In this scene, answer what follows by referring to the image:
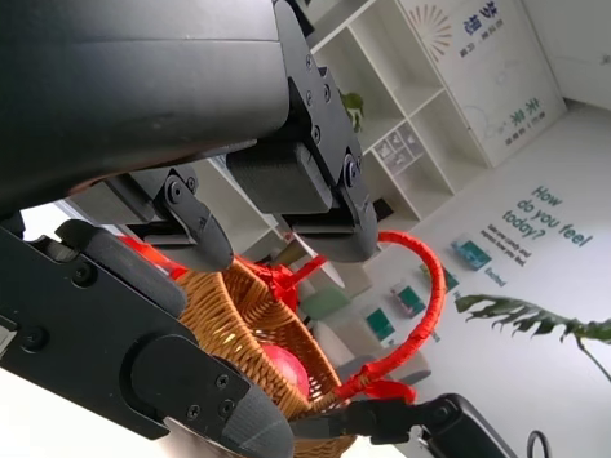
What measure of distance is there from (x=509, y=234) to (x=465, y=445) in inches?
137.68

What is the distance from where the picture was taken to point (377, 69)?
12.467 feet

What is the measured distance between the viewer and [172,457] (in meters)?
0.339

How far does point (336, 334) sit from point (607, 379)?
164.8 cm

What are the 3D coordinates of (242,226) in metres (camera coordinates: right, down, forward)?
(-0.506, -0.017, 4.073)

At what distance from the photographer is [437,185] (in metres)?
4.214

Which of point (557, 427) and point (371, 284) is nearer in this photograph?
point (557, 427)

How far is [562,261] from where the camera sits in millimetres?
3173

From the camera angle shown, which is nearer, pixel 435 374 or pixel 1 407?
pixel 1 407

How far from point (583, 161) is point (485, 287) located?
3.724ft

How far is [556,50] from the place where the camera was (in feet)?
12.105

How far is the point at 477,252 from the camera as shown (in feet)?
11.753

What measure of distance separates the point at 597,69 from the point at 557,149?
58.0 centimetres

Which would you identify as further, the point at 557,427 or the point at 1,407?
the point at 557,427

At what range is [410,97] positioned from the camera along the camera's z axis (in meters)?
3.912

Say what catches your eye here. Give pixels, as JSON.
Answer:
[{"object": "basket", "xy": [253, 325]}]

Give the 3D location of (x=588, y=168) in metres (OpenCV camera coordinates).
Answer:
(1.898, -0.404, 3.528)

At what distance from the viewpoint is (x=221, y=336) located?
36.8cm
